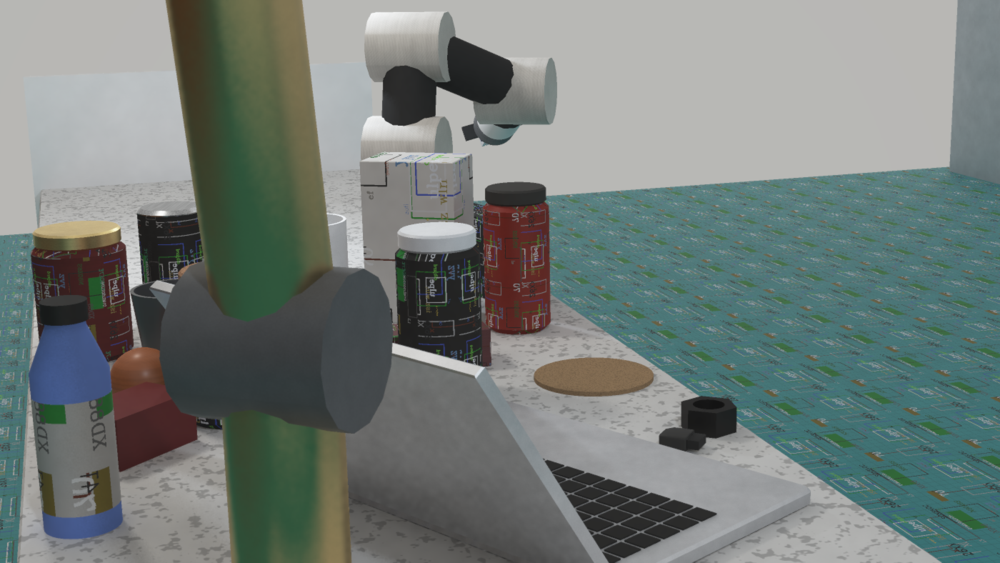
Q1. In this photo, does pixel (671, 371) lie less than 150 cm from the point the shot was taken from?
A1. No

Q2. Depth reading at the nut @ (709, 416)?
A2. About 110.9 cm

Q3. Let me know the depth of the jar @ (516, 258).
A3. About 139.6 cm

